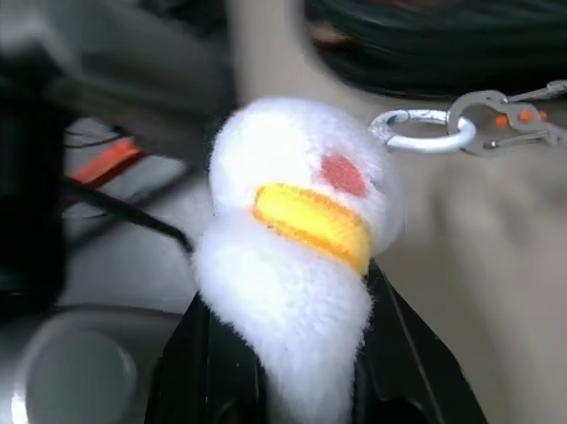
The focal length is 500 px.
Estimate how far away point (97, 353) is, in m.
0.28
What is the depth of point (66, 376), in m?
0.27
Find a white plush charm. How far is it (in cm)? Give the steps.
Location: (294, 229)
Opposite edges: (196, 274), (370, 309)
Size in the image = √((370 − 196)² + (309 − 274)²) = 177 px
Real size ≈ 2.4 cm
Depth = focal length × real size ÷ size in the image = 500 × 2.4 ÷ 177 = 6.8 cm
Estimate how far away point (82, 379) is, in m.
0.27
